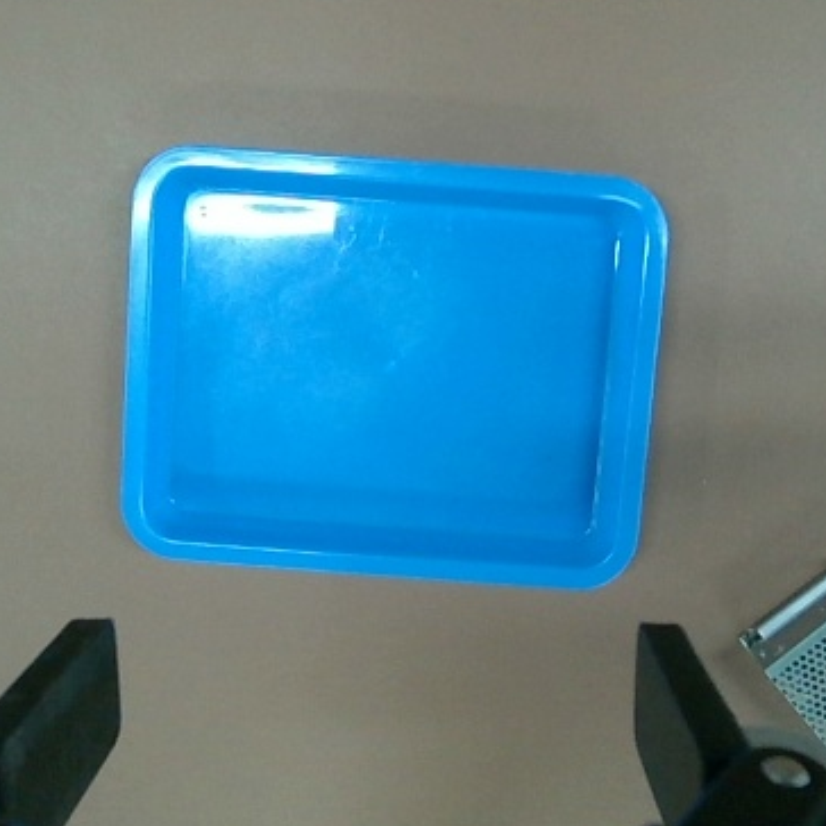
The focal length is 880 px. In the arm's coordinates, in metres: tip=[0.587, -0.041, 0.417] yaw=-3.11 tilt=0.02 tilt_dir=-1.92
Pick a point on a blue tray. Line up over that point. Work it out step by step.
Blue tray: pixel (391, 361)
Spot straight below the gripper: (411, 390)
Offset right in the image ≈ -0.013 m
Offset up in the image ≈ 0.019 m
Image right, in the arm's axes = (cos(yaw), sin(yaw)) = (cos(-3.11), sin(-3.11)) = (-1.000, -0.032)
Image up, in the arm's axes = (-sin(yaw), cos(yaw)) = (0.032, -1.000)
Move = offset right × image right + offset up × image up = -0.013 × (-1.000, -0.032) + 0.019 × (0.032, -1.000) = (0.014, -0.019) m
Target = tip + move = (0.587, -0.041) + (0.014, -0.019) = (0.601, -0.060) m
Length of the move = √(0.014² + (-0.019)²) = 0.024 m
Already lined up (within 0.02 m)? 0.024 ≥ 0.02, so no
